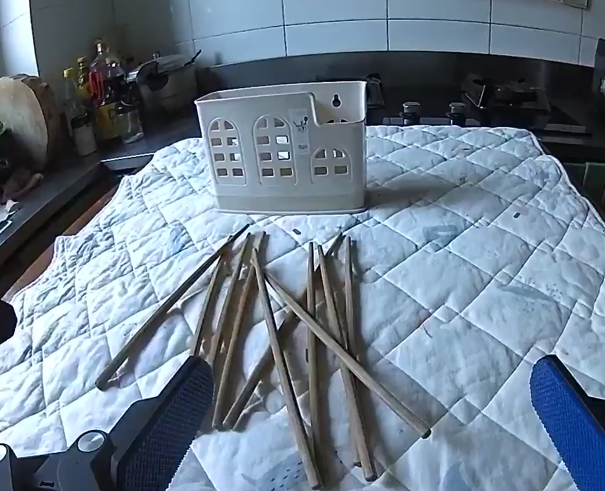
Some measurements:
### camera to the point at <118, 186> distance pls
650 millimetres

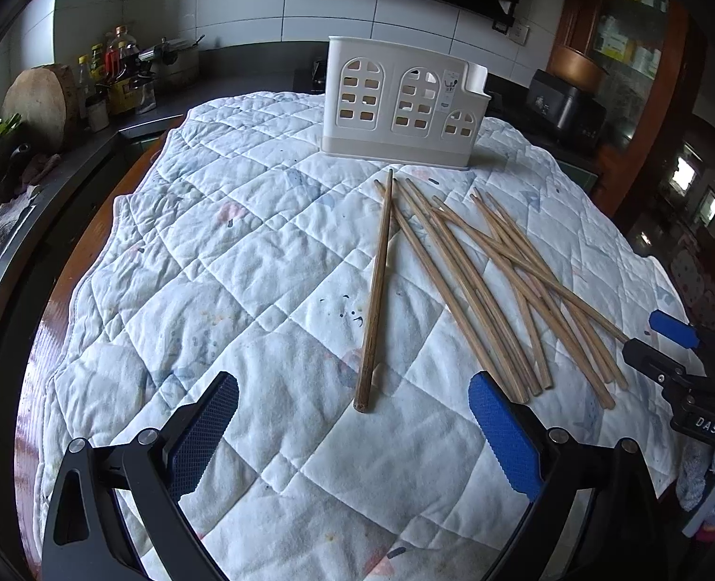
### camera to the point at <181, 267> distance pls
187 millimetres

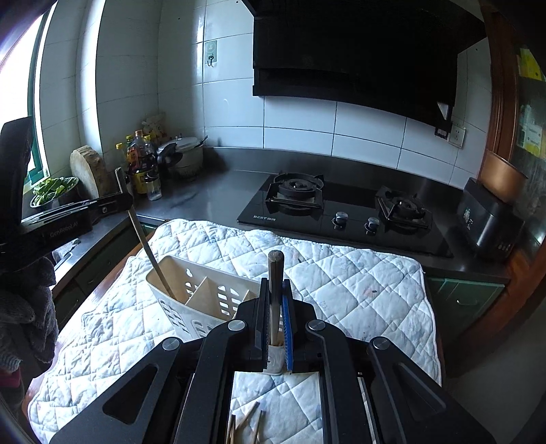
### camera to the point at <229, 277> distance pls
247 millimetres

